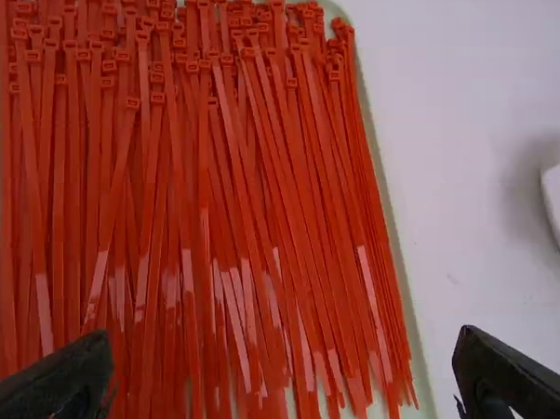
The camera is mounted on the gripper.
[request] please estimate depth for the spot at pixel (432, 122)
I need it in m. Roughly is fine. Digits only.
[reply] 0.32
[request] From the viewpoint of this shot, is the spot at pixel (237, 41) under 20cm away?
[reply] No.
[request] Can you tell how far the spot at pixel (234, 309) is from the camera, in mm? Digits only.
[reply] 229
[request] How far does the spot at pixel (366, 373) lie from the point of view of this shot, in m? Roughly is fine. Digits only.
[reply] 0.24
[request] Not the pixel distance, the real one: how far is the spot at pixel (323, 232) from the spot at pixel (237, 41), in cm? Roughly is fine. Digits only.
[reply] 16
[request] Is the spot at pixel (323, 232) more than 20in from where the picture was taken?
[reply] No.
